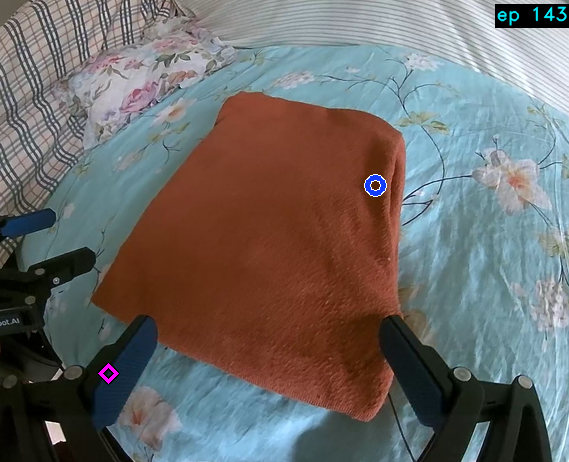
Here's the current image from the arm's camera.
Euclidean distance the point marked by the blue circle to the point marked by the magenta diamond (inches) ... 8.2
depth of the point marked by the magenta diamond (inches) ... 2.4
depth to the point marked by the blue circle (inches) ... 8.1
